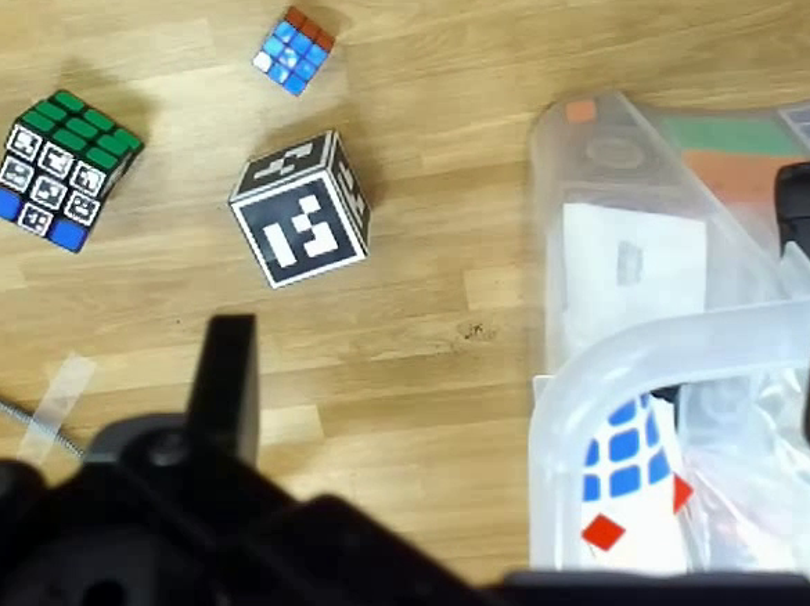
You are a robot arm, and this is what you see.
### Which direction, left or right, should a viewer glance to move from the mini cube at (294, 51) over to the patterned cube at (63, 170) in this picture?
Left.

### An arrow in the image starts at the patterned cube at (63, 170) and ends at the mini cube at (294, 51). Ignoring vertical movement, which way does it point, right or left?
Right.

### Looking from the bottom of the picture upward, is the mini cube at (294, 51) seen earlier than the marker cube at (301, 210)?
No.

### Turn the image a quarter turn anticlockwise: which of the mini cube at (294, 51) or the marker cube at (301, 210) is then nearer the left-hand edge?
The mini cube.

